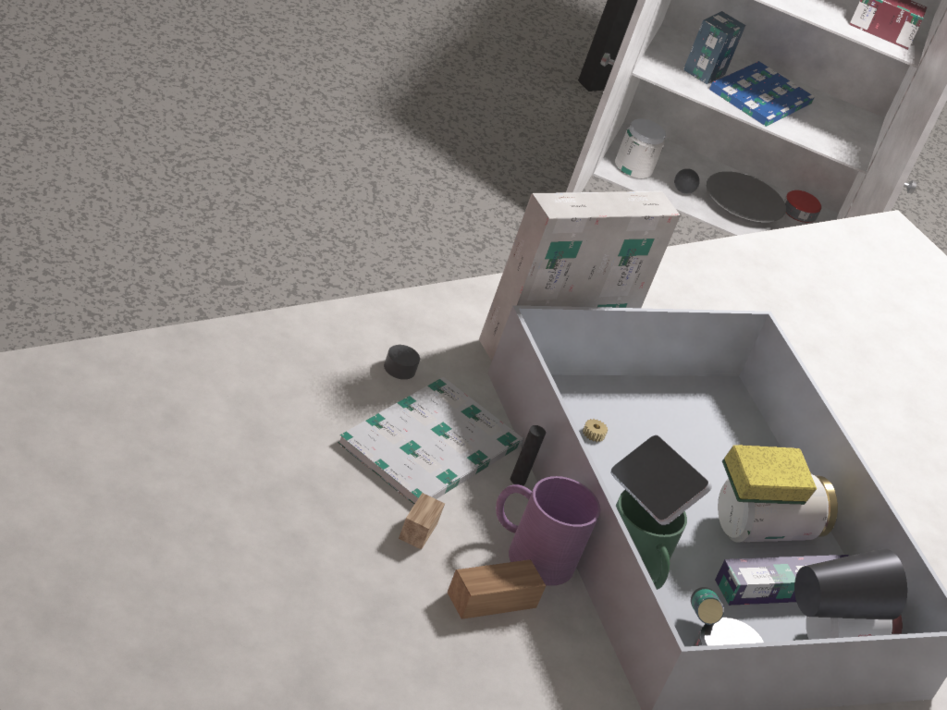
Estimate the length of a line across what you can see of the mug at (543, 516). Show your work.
Real span ≈ 11.0 cm
Endpoints: (524, 560), (561, 477)
Apparent span = sqrt((561 - 524)^2 + (560 - 477)^2) = 91 px
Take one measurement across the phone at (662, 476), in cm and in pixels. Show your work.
Real span ≈ 7.9 cm
Endpoints: (638, 501), (683, 456)
Apparent span = sqrt((683 - 638)^2 + (501 - 456)^2) = 64 px
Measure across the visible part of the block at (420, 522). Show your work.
Real span ≈ 6.4 cm
Endpoints: (410, 544), (433, 497)
Apparent span = sqrt((433 - 410)^2 + (544 - 497)^2) = 52 px
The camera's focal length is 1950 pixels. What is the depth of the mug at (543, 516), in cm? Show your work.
Depth = focal length * real span / apparent span = 1950 * 11.0 / 91 = 235.7 cm
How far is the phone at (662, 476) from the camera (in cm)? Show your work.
Depth = focal length * real span / apparent span = 1950 * 7.9 / 64 = 240.7 cm
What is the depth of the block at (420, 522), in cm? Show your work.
Depth = focal length * real span / apparent span = 1950 * 6.4 / 52 = 240.0 cm
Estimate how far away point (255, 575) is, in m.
2.241
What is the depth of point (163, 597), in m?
2.175
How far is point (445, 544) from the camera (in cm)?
236.9
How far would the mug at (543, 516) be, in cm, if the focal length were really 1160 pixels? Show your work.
Depth = focal length * real span / apparent span = 1160 * 11.0 / 91 = 140.2 cm
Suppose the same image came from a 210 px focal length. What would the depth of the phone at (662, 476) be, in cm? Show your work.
Depth = focal length * real span / apparent span = 210 * 7.9 / 64 = 25.9 cm
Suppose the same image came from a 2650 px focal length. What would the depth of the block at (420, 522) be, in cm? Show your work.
Depth = focal length * real span / apparent span = 2650 * 6.4 / 52 = 326.2 cm
